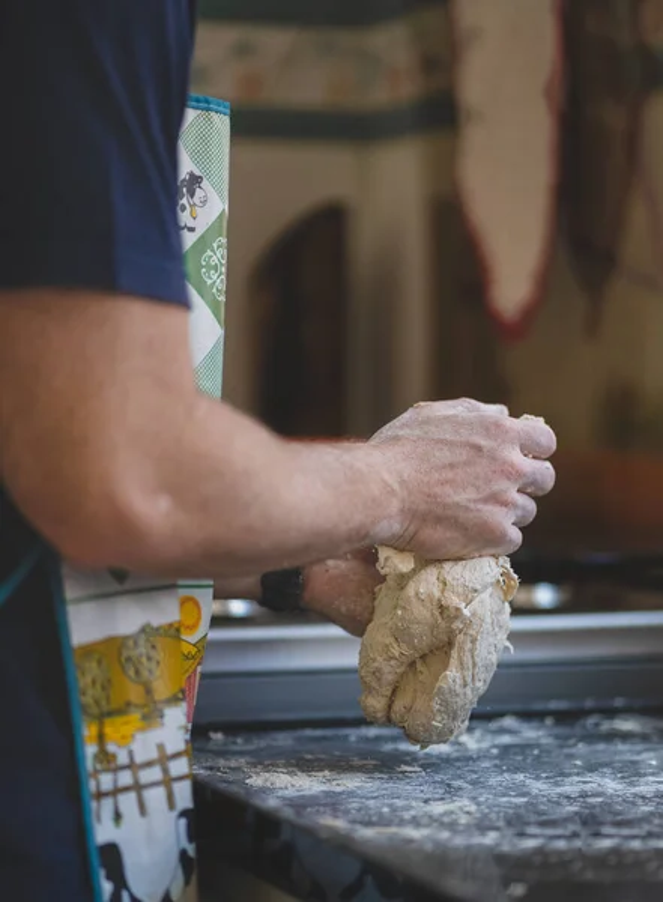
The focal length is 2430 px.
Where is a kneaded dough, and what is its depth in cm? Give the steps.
Position in the image: (433, 642)
Opposite edges: (403, 729), (463, 561)
Size in the image = √((463 − 403)² + (729 − 561)²) = 178 px
Real size ≈ 15.0 cm
Distance = focal length × real size ÷ size in the image = 2430 × 15.0 ÷ 178 = 204.8 cm
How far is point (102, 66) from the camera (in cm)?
165.5
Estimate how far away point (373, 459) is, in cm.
188.7
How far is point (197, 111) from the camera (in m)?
1.990
